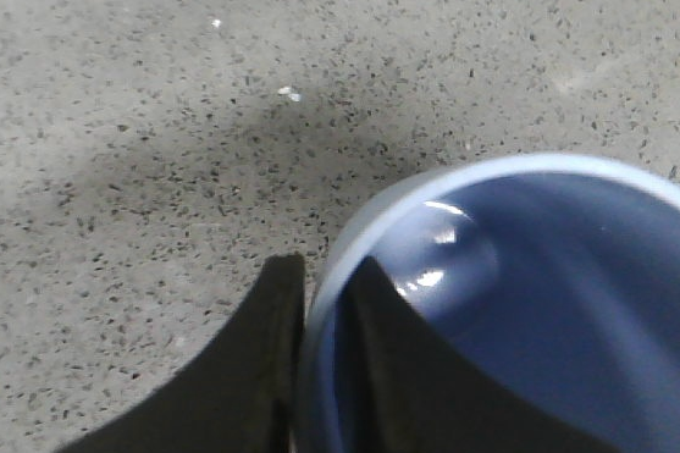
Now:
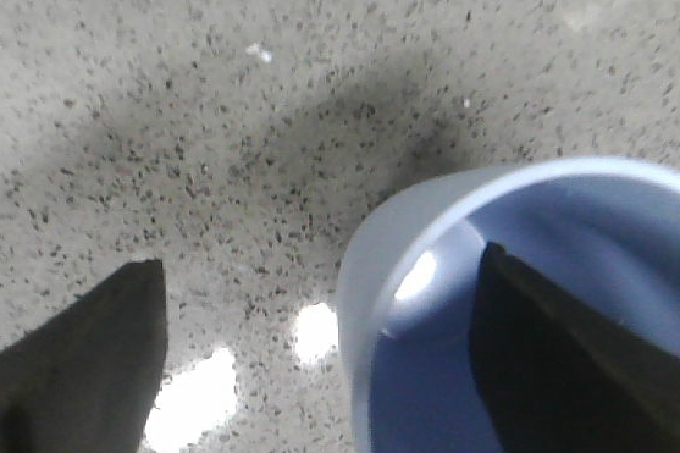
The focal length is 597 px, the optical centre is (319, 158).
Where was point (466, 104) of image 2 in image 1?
[468, 147]
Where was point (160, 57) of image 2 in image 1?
[204, 93]
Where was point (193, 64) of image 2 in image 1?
[232, 100]
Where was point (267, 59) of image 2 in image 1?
[297, 99]
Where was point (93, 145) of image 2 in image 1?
[140, 165]
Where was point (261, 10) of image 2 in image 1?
[293, 58]
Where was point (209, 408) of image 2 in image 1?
hidden
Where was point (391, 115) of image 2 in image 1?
[401, 153]
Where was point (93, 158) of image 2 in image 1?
[138, 176]
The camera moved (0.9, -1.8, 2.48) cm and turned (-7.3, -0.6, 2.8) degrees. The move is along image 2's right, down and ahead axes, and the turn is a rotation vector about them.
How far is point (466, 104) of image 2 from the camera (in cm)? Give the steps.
Match in image 1: (468, 147)
Lens distortion: small
With the camera's turn undone = (468, 147) rotated by (7.3, 0.6, -2.8) degrees = (474, 63)
Shift in y = 63 - 104 = -41 px
Pixels from centre = 63 - 158 = -95 px
Depth = (focal length × move down - pixels from centre × move ahead) / shift = (597 × (-1.8) - (-95) × 2.48) / (-41) = (-1074.6 - (-235.6)) / (-41) = -839 / (-41) = 20.5 cm
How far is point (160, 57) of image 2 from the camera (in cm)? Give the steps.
Match in image 1: (204, 93)
Lens distortion: small
With the camera's turn undone = (204, 93) rotated by (7.3, 0.6, -2.8) degrees = (203, 20)
Shift in x = 203 - 160 = 43 px
Pixels from centre = 203 - 319 = -116 px
Depth = (focal length × move right - pixels from centre × move ahead) / shift = (597 × 0.9 - (-116) × 2.48) / 43 = (537.3 - (-287.68)) / 43 = 824.98 / 43 = 19.2 cm
